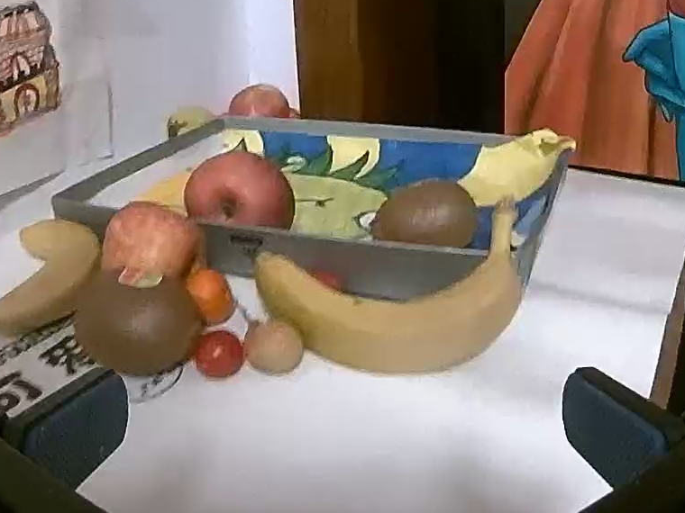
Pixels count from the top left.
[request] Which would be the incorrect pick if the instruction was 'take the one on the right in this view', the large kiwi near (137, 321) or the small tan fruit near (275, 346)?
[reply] the large kiwi
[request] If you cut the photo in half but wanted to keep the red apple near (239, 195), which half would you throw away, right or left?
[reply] right
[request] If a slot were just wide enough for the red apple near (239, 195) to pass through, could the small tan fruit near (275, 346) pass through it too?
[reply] yes
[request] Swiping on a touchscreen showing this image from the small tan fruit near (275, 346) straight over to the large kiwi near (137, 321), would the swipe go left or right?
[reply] left
